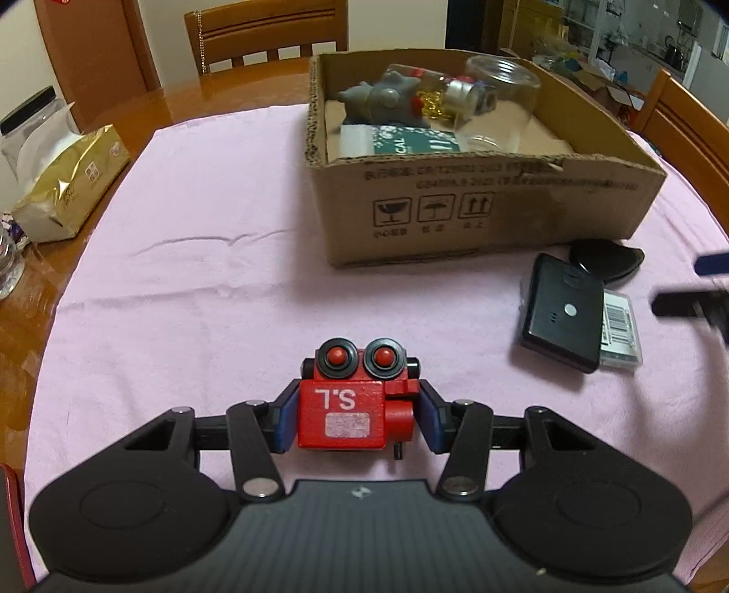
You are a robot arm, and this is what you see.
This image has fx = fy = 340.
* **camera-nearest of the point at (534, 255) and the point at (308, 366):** The point at (308, 366).
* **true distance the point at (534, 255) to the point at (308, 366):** 16.7 cm.
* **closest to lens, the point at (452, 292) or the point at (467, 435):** The point at (467, 435).
